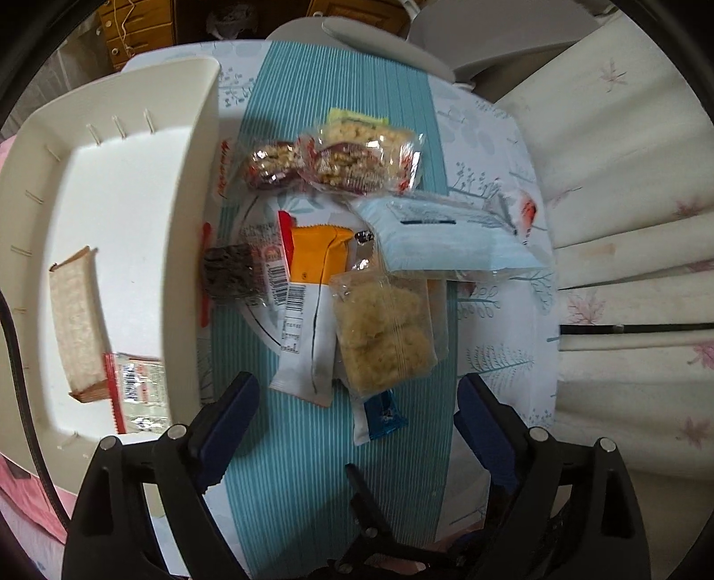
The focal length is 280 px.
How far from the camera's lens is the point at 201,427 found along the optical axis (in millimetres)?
69

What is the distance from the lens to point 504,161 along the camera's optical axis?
0.35 meters

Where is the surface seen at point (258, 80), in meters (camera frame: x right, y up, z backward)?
(-0.113, 0.259, -0.228)

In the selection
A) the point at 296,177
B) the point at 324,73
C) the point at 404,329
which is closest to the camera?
the point at 404,329

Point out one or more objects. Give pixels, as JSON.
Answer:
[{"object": "brown bar", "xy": [75, 321]}, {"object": "clear red-edged packet", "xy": [138, 383]}]

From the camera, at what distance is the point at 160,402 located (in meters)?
0.17

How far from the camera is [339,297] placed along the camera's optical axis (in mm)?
190

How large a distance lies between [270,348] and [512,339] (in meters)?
0.29

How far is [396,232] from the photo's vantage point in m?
0.17

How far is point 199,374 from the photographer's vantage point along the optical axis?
19.4 cm

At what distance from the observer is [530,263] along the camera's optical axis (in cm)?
19.2

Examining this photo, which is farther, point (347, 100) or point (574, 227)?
point (574, 227)

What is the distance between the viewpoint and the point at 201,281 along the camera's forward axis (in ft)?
0.67

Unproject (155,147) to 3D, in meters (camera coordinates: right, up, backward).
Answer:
(-0.201, 0.155, -0.187)

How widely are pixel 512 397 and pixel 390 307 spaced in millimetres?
257

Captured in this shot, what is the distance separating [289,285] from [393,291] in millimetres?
80

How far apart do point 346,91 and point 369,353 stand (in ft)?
1.00

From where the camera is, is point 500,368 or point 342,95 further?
point 500,368
